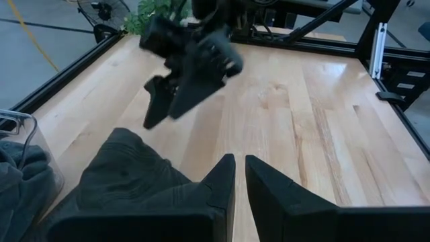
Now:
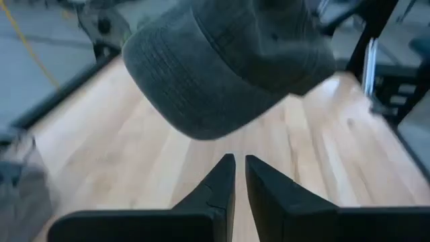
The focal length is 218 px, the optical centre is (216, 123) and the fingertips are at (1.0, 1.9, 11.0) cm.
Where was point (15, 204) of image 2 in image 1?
[19, 184]
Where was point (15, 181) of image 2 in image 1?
[18, 163]
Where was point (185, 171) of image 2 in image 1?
[189, 152]
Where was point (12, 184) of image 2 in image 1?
[16, 165]
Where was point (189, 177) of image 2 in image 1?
[192, 160]
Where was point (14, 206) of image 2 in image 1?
[18, 186]
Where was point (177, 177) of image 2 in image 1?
[182, 158]
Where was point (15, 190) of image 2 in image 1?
[19, 171]
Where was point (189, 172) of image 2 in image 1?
[192, 154]
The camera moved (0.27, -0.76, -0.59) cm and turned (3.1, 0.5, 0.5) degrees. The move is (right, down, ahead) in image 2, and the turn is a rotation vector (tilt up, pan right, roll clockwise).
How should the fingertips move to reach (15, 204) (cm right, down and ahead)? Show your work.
Same point in image 1: (19, 184)
Lens distortion: small
Corrected for the turn = (19, 184) rotated by (-3.1, -0.5, -0.5) degrees = (13, 199)
Parallax in y = 199 − 204 = -5 px, too small to triangulate
Depth ≈ 23.1 cm
Right of the camera ≈ -21.6 cm
Down from the camera ≈ 8.7 cm
From the fingertips = (right, down, depth) − fingertips = (-21.6, 8.7, 23.1) − (1.0, 1.9, 11.0) = (-22.6, 6.8, 12.1) cm
Between the fingers? no
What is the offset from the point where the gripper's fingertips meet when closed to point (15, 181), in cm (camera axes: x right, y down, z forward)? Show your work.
Same point in image 1: (18, 163)
Lens distortion: small
Corrected for the turn = (18, 163) rotated by (-3.1, -0.5, -0.5) degrees = (13, 177)
Parallax in y = 177 − 181 = -4 px, too small to triangulate
Depth ≈ 23.6 cm
Right of the camera ≈ -22.1 cm
Down from the camera ≈ 6.4 cm
From the fingertips = (right, down, depth) − fingertips = (-22.1, 6.4, 23.6) − (1.0, 1.9, 11.0) = (-23.1, 4.5, 12.6) cm
Between the fingers? no
